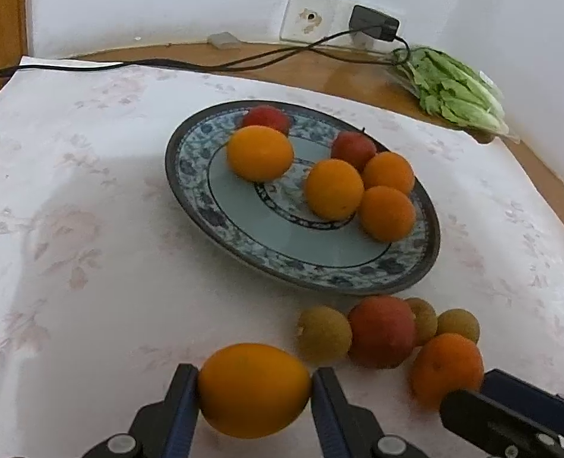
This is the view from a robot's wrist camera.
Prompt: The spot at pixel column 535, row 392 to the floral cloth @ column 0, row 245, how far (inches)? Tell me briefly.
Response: I'd say 11 in.

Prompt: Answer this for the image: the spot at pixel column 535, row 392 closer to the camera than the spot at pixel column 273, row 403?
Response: no

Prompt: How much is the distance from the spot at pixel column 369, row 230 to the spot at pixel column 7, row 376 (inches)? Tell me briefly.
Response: Looks like 8 in.

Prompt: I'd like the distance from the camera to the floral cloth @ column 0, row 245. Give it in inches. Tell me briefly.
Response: About 6 in.

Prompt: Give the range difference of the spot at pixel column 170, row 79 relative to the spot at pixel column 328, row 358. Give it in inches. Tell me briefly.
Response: 7 in farther.

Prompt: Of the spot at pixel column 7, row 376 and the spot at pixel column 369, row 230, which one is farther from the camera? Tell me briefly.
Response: The spot at pixel column 369, row 230 is further.

